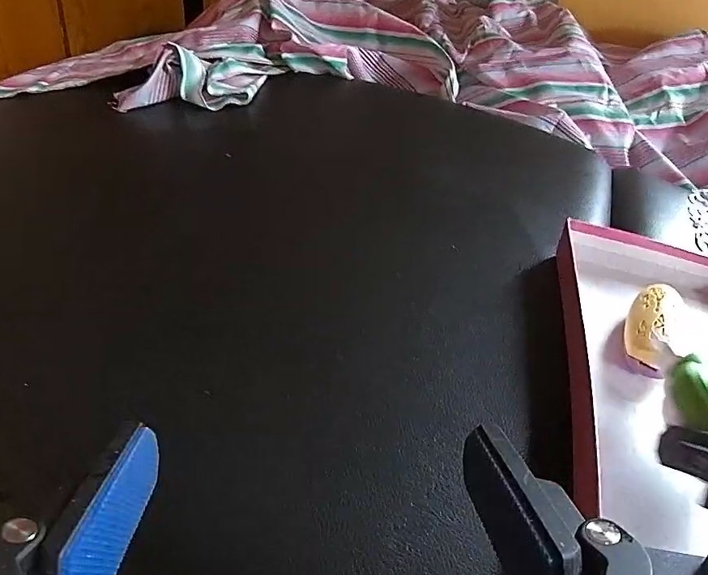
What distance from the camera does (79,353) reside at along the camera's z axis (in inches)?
10.00

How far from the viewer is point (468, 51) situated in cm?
69.6

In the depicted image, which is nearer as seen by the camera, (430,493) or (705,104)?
(430,493)

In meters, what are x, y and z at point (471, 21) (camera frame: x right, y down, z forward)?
(0.208, -0.452, 0.748)

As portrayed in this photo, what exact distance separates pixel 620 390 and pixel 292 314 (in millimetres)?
196

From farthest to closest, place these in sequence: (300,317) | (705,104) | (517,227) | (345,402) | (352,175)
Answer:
(705,104) > (352,175) > (517,227) > (300,317) > (345,402)

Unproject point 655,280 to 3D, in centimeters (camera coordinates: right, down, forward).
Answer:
(22.4, -0.6, 31.9)

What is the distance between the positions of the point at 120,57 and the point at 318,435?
2.217 ft

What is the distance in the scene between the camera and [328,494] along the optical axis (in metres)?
0.207

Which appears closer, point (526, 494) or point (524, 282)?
point (526, 494)

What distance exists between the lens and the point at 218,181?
391 millimetres

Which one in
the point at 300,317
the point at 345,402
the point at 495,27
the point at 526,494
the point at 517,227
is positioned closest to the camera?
the point at 526,494

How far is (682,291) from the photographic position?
31.4 cm

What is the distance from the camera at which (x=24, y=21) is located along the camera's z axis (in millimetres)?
677

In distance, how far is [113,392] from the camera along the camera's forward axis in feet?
0.776

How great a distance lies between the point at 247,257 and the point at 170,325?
73 mm

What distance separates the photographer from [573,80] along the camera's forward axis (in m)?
0.621

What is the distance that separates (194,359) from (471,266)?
18.7 cm

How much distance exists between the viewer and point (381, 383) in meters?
0.255

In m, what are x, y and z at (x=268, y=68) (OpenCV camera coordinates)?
(-0.104, -0.278, 0.581)

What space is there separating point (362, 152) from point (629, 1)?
76.5cm

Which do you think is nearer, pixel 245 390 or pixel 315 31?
pixel 245 390

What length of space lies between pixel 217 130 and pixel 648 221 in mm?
423
